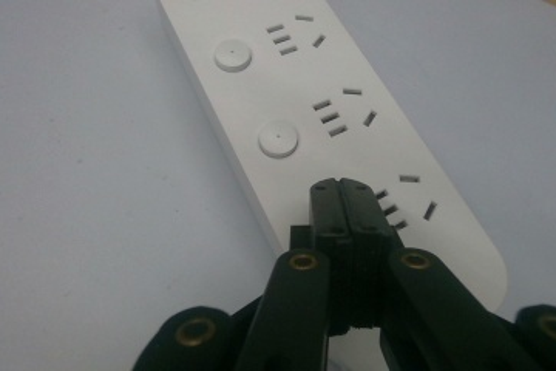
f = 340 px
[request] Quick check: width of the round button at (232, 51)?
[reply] 1.4 cm
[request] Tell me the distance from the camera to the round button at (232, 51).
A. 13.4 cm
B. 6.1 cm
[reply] A
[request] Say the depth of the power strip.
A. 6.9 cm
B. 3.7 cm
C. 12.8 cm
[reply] C
